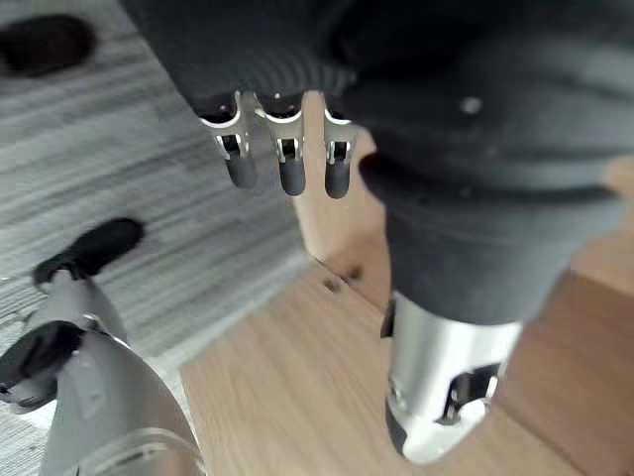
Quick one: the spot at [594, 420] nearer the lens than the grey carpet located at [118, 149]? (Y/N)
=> Y
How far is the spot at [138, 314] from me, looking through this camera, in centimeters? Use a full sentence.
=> Measured from the camera, the spot at [138, 314] is 65.5 cm away.
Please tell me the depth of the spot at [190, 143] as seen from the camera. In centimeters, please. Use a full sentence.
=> The photo places the spot at [190, 143] at a depth of 58.7 cm.
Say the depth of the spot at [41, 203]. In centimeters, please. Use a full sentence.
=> By my estimate, the spot at [41, 203] is 49.7 cm from the camera.
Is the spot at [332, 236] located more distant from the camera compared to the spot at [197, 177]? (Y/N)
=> Y
